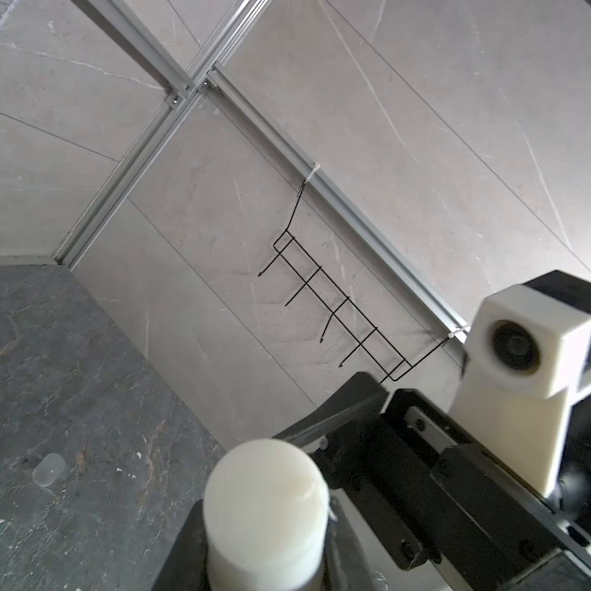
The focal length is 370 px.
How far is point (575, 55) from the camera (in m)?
0.585
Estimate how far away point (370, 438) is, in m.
0.208
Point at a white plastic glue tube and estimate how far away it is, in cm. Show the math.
Position in the image: (266, 487)
Endpoints: (208, 549), (323, 549)
Size in pixels = 323 − 208 = 115 px
Actual size ≈ 2.0 cm
Distance from the camera = focal length × actual size / size in pixels = 370 × 2.0 / 115 = 6.4 cm
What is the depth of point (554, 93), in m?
0.598
